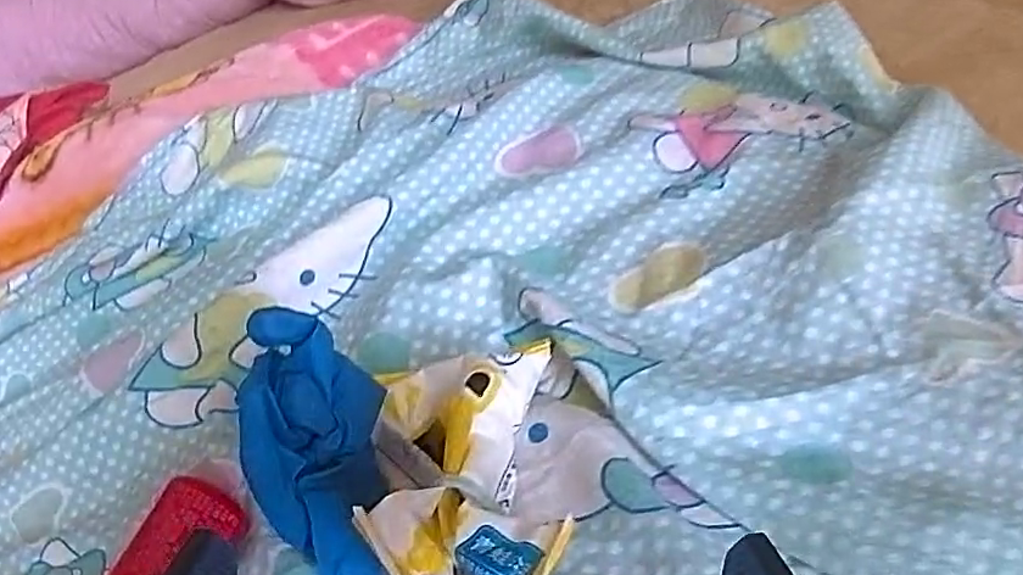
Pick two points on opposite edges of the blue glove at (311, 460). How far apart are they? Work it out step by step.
Real size ~ 6.6 cm
Edge pixels: (308, 316), (314, 564)
Size in the image = sqrt((314 - 308)**2 + (564 - 316)**2) = 248 px
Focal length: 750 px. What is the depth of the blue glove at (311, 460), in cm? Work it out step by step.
Distance = focal length * real size / size in the image = 750 * 6.6 / 248 = 20.0 cm
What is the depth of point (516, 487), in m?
0.21
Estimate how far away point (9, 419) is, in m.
0.32
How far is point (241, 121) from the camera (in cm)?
40.3
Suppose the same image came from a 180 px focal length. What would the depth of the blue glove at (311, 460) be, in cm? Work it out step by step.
Distance = focal length * real size / size in the image = 180 * 6.6 / 248 = 4.8 cm
